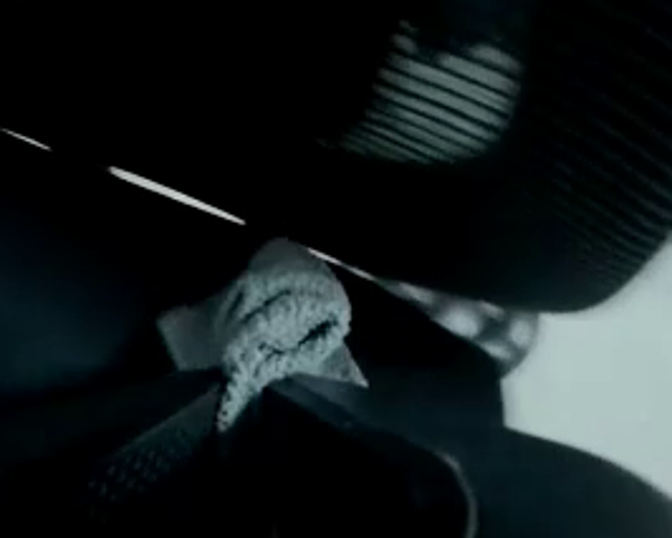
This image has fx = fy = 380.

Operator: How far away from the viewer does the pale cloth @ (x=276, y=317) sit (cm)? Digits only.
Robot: 12
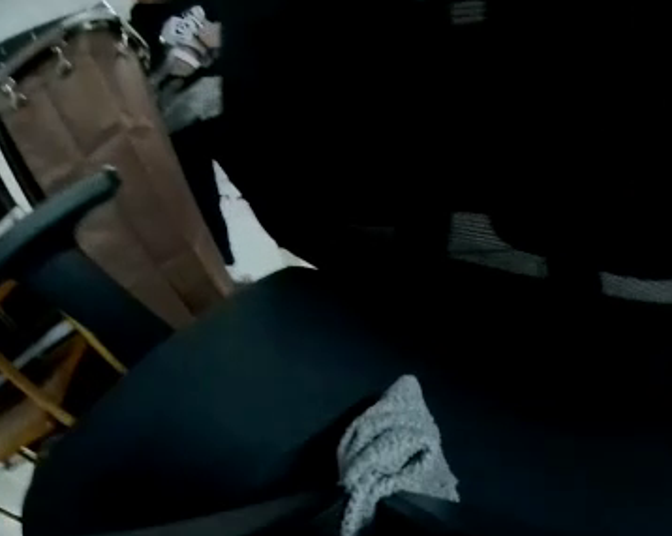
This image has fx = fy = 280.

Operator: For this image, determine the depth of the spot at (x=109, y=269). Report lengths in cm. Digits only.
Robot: 62
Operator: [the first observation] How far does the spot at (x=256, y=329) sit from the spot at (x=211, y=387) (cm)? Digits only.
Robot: 2
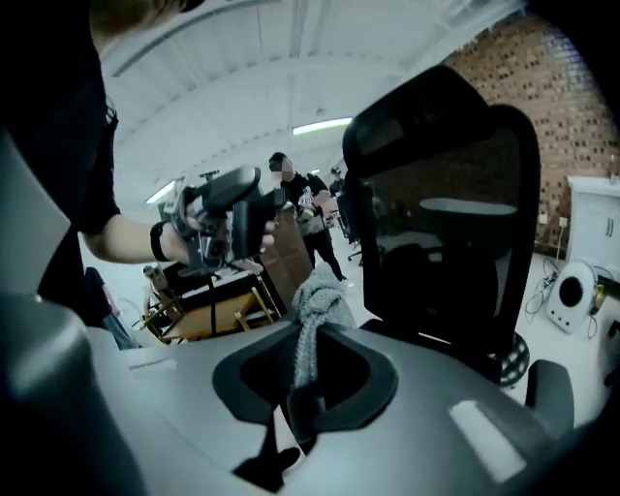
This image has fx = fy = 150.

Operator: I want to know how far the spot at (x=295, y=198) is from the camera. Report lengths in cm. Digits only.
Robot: 126
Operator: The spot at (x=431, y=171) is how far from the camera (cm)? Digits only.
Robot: 25
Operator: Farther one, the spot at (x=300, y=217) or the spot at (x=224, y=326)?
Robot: spot at (x=300, y=217)
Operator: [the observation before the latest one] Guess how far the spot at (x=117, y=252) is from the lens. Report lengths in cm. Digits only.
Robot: 62
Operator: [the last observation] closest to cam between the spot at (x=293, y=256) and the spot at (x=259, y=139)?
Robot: spot at (x=293, y=256)
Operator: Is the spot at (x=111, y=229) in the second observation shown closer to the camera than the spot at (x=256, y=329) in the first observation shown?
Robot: No.
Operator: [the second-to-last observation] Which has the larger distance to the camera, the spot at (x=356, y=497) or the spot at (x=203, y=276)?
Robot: spot at (x=203, y=276)
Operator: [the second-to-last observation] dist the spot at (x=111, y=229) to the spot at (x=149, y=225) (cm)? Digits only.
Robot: 9
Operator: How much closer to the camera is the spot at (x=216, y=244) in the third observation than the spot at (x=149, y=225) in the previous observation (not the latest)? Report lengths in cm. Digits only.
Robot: 48
